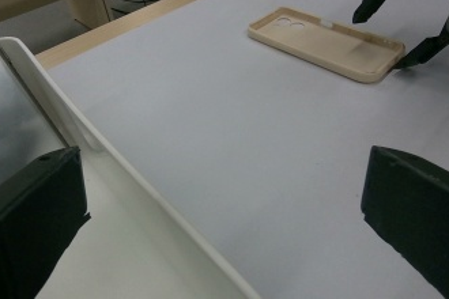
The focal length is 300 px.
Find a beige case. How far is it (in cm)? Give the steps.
Position in the image: (357, 53)
Endpoints: (253, 23), (392, 65)
Apparent size = √((392 − 253)² + (65 − 23)²) = 145 px
Physical size ≈ 17.5 cm
Distance from the camera = focal length × physical size / apparent size = 300 × 17.5 / 145 = 36.2 cm
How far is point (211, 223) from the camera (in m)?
0.212
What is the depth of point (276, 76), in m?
0.324
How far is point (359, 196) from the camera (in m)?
0.216
